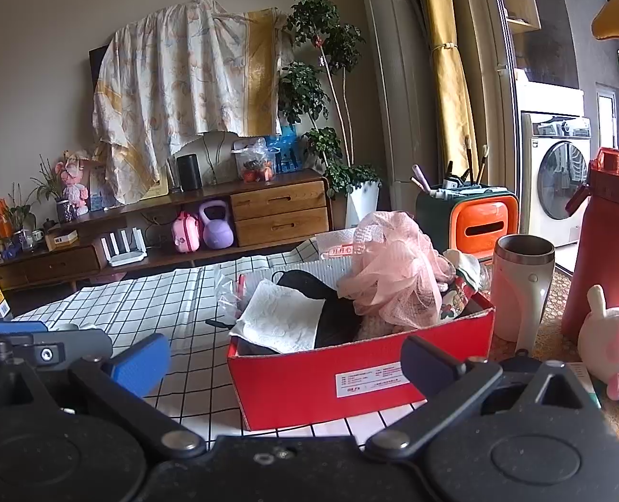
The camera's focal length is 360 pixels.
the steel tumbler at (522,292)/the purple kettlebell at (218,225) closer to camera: steel tumbler
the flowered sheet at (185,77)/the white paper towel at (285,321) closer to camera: white paper towel
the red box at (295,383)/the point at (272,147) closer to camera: red box at (295,383)
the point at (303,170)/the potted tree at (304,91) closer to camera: potted tree at (304,91)
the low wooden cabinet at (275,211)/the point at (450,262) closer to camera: point at (450,262)
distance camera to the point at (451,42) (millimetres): 1429
